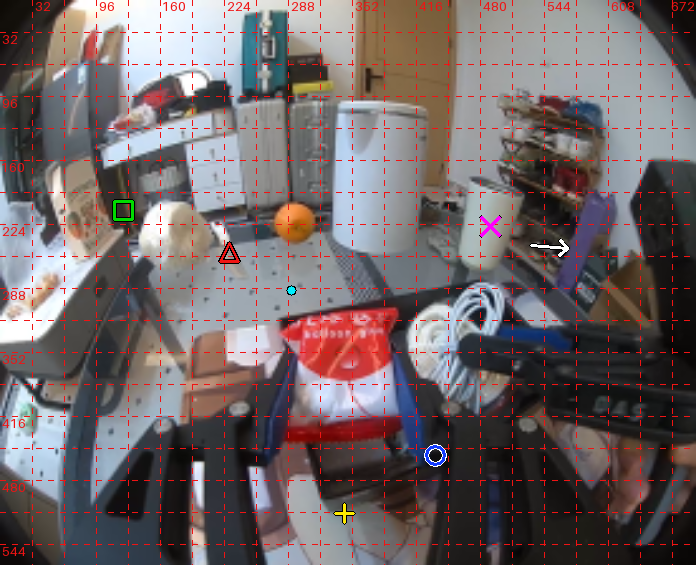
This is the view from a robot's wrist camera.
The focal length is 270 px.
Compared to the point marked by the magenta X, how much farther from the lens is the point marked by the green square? roughly 1060 mm
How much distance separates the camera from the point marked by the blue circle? roughly 64 mm
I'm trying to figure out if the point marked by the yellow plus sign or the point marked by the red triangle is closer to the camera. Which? the point marked by the yellow plus sign
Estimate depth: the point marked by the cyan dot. roughly 326 mm
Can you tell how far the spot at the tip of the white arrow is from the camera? roughly 1104 mm
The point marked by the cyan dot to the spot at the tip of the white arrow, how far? roughly 1533 mm
